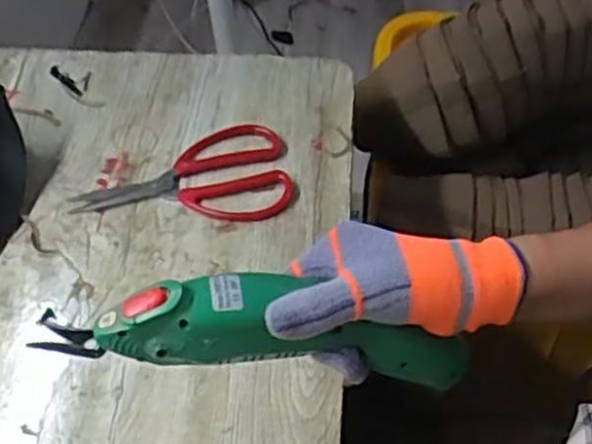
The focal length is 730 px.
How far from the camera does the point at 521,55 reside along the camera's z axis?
831mm

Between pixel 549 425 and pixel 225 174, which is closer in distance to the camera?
pixel 225 174

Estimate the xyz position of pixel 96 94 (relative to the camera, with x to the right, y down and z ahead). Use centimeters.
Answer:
(-19.6, -12.4, 77.0)

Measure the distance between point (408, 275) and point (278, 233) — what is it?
0.252m

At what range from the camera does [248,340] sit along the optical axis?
1.252 ft

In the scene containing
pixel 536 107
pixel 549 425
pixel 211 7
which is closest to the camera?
pixel 536 107

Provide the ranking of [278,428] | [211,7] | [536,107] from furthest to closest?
[211,7] > [536,107] > [278,428]

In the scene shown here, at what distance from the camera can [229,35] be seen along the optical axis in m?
1.496

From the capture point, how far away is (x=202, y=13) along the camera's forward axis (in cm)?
147.4

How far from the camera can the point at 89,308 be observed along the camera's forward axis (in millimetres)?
596

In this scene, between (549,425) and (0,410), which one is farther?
(549,425)

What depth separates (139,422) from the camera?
1.721ft

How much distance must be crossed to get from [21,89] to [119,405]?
0.397 meters

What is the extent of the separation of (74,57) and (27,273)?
0.956ft

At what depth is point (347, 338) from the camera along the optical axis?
0.409 meters

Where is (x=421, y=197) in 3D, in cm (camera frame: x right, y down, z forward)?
(13.8, -2.7, 80.0)

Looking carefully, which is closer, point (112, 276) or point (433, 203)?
point (112, 276)

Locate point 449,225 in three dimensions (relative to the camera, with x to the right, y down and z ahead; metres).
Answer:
(0.169, 0.004, 0.792)

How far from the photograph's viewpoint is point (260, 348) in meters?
0.387

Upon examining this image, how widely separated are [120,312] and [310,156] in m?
0.349

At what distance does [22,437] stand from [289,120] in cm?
37.5

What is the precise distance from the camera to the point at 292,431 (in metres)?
0.510

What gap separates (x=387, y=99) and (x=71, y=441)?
48.8cm
